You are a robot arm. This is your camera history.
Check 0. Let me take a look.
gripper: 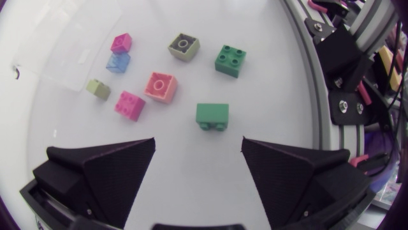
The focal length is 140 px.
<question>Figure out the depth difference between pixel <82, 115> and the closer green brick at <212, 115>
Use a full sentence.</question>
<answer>The extra depth of pixel <82, 115> over the green brick at <212, 115> is 2.8 inches.</answer>
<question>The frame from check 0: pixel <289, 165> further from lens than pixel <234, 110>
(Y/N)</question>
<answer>N</answer>
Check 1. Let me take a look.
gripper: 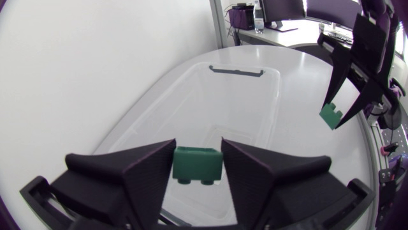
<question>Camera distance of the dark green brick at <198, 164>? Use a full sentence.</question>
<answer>The dark green brick at <198, 164> lies at roughly 3.5 inches from the camera.</answer>
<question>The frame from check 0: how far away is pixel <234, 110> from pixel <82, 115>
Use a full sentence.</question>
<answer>Pixel <234, 110> lies at a distance from pixel <82, 115> of about 10.5 inches.</answer>
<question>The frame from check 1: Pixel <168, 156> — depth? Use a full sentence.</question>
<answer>Looking through the camera, pixel <168, 156> is about 3.4 inches away.</answer>
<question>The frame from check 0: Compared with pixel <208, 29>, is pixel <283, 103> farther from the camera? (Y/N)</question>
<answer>N</answer>
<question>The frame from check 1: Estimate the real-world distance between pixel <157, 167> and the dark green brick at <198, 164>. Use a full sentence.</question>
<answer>As the crow flies, pixel <157, 167> to the dark green brick at <198, 164> is 1.2 inches.</answer>
